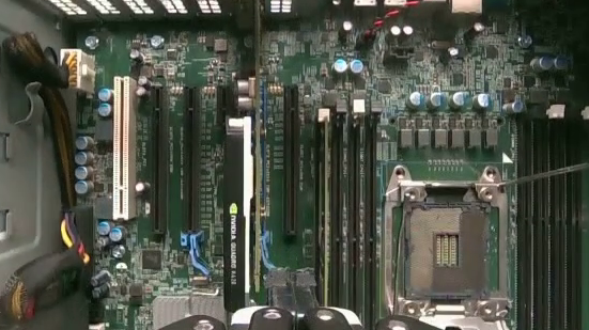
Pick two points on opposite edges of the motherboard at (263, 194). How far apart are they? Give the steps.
Actual size ≈ 30.2 cm
Opposite edges: (93, 205), (581, 175)
Size in the image = √((581 - 93)² + (205 - 175)²) = 489 px
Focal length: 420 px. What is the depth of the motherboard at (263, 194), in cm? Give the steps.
Depth = focal length × actual size / size in the image = 420 × 30.2 / 489 = 25.9 cm
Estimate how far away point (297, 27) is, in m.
0.26
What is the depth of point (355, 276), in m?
0.26
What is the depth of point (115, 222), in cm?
26.0
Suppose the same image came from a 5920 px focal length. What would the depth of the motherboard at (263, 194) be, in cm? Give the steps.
Depth = focal length × actual size / size in the image = 5920 × 30.2 / 489 = 365.6 cm
